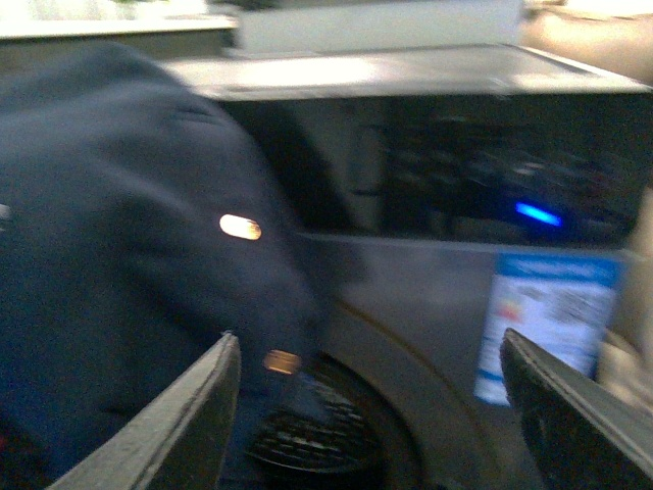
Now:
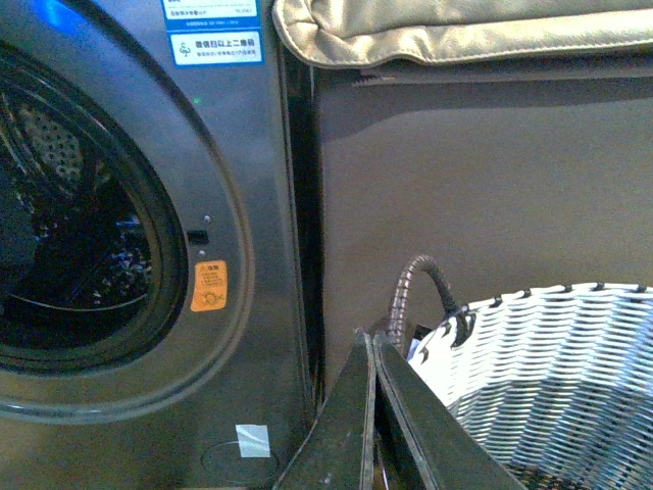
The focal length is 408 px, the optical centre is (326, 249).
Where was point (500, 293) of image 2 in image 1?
out of view
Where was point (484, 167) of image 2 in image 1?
out of view
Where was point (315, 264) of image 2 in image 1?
out of view
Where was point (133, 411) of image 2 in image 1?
out of view
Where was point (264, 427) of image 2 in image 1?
out of view
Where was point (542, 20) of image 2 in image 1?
out of view
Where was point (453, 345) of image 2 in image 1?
out of view
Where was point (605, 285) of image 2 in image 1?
out of view
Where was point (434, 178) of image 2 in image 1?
out of view
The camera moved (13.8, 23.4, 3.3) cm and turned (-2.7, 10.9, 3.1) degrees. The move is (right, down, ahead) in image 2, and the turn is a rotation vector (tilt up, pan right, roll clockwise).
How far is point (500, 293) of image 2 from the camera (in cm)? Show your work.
Same point in image 1: out of view, so can't triangulate
Depth by eye ≈ 43.0 cm
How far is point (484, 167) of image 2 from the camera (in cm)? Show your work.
Same point in image 1: out of view, so can't triangulate
Depth by eye ≈ 35.6 cm
